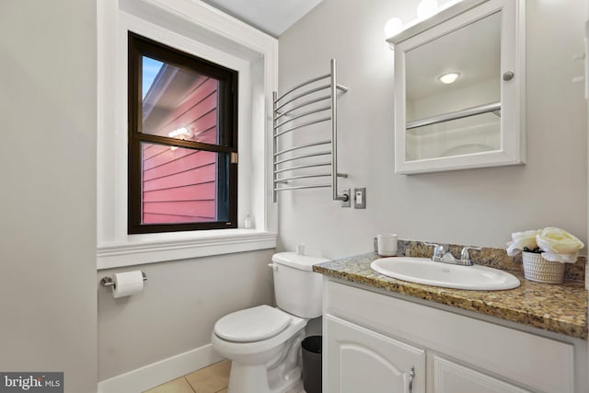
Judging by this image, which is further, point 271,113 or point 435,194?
point 271,113

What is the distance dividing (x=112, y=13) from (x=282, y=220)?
159cm

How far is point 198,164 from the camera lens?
2137 millimetres

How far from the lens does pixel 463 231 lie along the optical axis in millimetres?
1181

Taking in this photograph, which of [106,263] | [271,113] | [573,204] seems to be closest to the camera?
[573,204]

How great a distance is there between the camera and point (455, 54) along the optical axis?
46.8 inches

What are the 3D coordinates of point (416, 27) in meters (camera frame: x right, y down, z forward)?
(0.55, -0.77, 1.26)

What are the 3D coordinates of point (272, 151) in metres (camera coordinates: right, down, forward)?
(-0.17, -0.35, 2.14)

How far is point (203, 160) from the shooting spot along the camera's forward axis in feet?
7.07

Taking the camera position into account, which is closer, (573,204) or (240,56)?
(573,204)

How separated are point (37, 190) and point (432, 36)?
5.94ft

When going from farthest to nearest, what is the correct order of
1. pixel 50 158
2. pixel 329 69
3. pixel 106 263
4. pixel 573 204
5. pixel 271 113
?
pixel 271 113
pixel 329 69
pixel 106 263
pixel 50 158
pixel 573 204

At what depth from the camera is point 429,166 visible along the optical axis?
1228 mm

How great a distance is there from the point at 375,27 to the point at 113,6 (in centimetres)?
143

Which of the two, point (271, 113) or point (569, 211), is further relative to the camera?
point (271, 113)

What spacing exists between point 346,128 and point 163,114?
1.29 metres

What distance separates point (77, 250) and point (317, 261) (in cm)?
119

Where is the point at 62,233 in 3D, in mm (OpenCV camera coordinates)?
(-1000, 158, 1195)

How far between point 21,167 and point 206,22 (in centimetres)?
136

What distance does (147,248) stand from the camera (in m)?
1.58

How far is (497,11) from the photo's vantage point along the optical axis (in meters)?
1.05

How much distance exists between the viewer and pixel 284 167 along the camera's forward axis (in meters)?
2.09

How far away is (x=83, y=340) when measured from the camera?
125 cm
